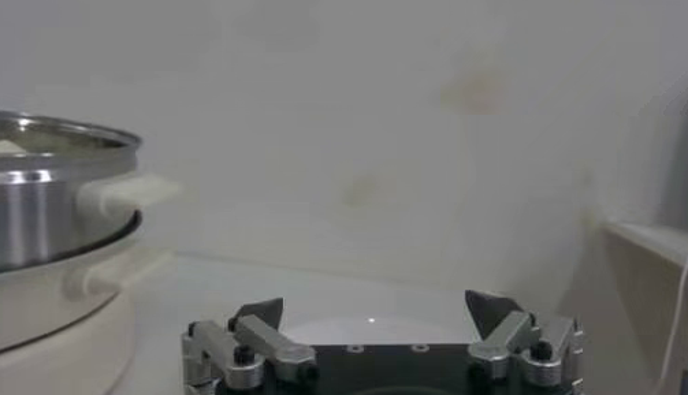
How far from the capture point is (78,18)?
66.8 cm

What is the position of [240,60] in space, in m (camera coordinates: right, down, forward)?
(-0.153, -0.202, 0.674)

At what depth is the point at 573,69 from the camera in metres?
0.663

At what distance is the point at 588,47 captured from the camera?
0.656m

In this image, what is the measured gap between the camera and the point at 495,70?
26.21 inches

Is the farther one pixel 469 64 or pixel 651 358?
pixel 651 358

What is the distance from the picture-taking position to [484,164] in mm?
696

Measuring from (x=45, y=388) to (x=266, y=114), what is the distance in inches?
18.05

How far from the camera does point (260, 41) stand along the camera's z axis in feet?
2.187

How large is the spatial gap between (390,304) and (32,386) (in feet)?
1.455

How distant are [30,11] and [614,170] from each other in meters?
0.909

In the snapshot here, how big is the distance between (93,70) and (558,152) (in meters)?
0.716

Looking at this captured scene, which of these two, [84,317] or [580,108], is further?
[580,108]

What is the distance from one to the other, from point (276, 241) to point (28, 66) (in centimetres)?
45.3

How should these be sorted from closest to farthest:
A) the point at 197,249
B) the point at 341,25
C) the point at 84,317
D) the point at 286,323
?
the point at 84,317 < the point at 286,323 < the point at 341,25 < the point at 197,249

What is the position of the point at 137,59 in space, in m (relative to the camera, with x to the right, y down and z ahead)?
(-0.306, -0.205, 0.678)

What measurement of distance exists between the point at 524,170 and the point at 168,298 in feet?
1.790

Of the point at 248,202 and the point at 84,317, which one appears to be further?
the point at 248,202

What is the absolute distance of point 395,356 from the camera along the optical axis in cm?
15.8

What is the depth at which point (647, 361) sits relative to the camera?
2.470 feet

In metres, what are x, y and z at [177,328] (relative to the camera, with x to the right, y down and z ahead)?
(-0.191, 0.150, 0.523)

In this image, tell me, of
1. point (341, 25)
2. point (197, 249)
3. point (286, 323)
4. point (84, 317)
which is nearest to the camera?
point (84, 317)

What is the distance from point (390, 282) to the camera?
0.738m
